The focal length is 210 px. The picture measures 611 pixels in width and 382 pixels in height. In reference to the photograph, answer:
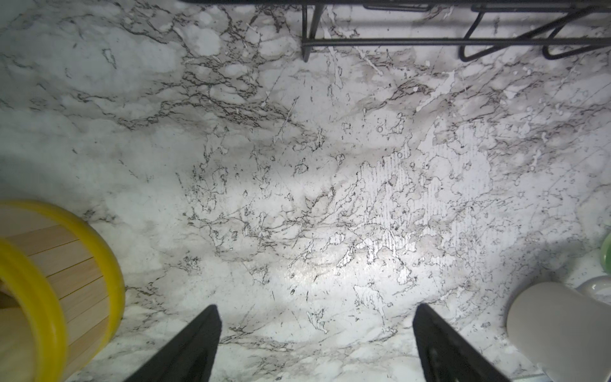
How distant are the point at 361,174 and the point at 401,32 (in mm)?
123

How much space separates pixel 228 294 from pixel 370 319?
0.15m

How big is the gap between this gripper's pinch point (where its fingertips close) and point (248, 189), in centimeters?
13.5

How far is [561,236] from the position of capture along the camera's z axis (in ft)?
0.75

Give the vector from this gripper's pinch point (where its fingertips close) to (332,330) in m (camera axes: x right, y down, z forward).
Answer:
(0.021, 0.084, 0.131)

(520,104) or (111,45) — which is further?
(520,104)

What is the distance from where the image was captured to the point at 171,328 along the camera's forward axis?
21.7 centimetres

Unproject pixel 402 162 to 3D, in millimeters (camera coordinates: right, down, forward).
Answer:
(88, -30, 207)

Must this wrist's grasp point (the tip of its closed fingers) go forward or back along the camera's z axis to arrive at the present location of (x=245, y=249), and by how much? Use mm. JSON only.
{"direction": "forward", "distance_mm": 115}

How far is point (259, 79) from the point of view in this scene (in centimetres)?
19.0

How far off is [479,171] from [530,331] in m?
0.15

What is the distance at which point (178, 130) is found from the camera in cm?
19.2

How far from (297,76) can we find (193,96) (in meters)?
0.09

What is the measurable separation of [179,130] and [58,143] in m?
0.10

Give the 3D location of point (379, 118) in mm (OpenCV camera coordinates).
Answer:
(63, -67, 200)

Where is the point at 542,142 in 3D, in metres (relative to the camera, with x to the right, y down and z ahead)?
(0.230, -0.049, 0.212)

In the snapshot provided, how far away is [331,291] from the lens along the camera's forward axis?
22.1 cm

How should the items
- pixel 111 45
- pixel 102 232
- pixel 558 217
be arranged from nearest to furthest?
pixel 111 45 → pixel 102 232 → pixel 558 217

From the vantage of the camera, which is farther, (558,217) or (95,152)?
(558,217)

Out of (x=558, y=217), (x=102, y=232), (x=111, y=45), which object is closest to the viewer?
(x=111, y=45)

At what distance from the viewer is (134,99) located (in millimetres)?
186

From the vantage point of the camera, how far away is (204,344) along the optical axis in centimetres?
8.5

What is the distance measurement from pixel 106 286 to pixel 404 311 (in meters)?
0.29

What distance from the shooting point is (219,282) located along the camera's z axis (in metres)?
0.21

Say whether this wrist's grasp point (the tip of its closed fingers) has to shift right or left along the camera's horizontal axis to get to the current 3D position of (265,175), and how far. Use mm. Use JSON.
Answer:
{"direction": "left", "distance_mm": 44}

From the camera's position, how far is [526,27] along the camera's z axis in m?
0.20
